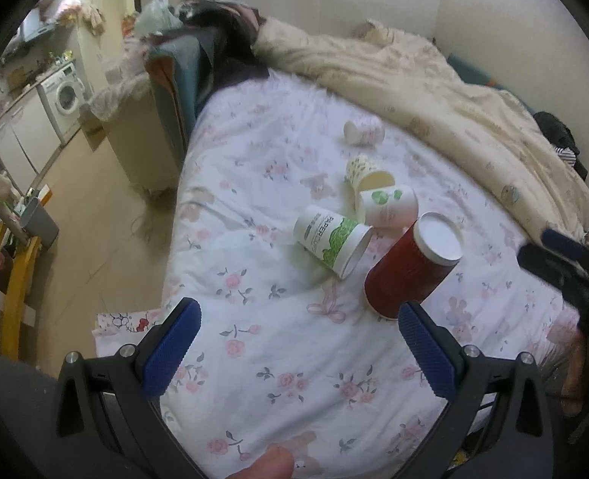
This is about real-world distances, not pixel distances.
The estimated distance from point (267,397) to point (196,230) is 22.3cm.
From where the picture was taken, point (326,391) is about 20.5cm away.
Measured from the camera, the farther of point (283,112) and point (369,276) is point (283,112).
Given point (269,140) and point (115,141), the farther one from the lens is point (115,141).
